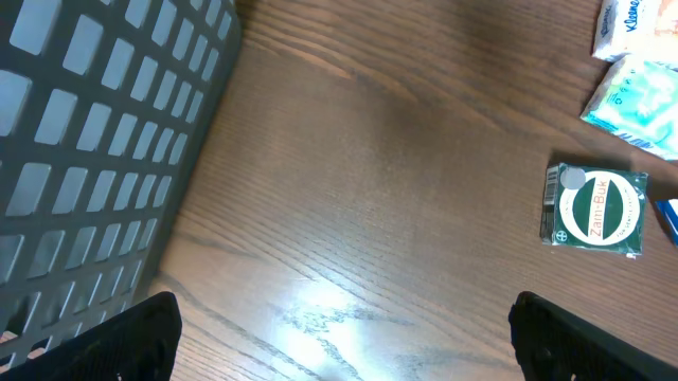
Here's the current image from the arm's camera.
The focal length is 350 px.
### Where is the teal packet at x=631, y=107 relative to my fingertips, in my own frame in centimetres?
In gripper coordinates, the offset from the fingertips to the teal packet at x=631, y=107 is 21.6 cm right, 1.7 cm up and 18.4 cm forward.

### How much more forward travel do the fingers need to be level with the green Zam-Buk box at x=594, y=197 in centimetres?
Ignoring sideways offset, the green Zam-Buk box at x=594, y=197 is ahead of the fingertips along the gripper's axis by 15.8 cm.

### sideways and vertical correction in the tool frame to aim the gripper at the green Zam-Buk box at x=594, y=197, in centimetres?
The sideways and vertical offset from the gripper's axis to the green Zam-Buk box at x=594, y=197 is 19.1 cm right and 4.5 cm down.

